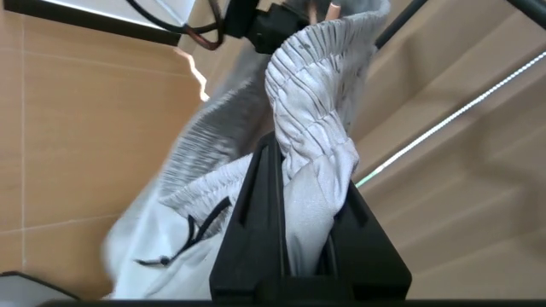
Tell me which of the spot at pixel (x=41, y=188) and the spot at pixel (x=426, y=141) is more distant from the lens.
spot at pixel (x=41, y=188)
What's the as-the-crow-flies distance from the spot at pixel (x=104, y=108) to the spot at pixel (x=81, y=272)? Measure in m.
0.674
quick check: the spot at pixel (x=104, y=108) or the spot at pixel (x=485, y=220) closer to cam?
spot at pixel (x=485, y=220)
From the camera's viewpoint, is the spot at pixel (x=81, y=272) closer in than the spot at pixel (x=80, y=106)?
Yes.
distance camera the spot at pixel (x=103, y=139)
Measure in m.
1.116
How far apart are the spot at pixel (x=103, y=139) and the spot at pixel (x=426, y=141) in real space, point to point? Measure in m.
1.144
